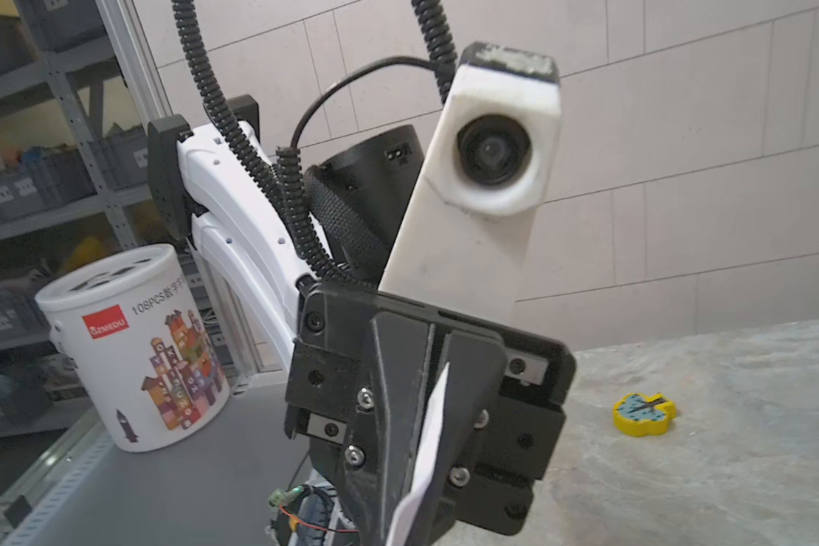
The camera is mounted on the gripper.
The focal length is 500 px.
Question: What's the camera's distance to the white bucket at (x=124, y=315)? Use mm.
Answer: 617

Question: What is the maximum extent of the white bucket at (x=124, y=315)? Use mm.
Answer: 264

